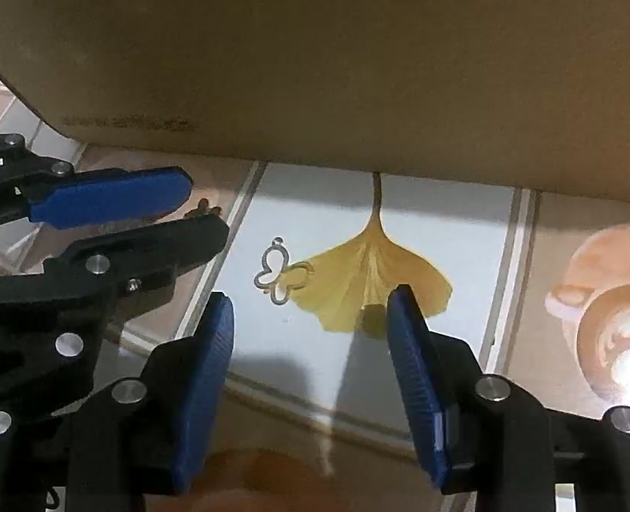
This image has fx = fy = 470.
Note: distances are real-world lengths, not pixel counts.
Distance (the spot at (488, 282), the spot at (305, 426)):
6.8 cm.
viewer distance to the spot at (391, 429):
12.4 cm.
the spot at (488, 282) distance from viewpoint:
13.3 cm.
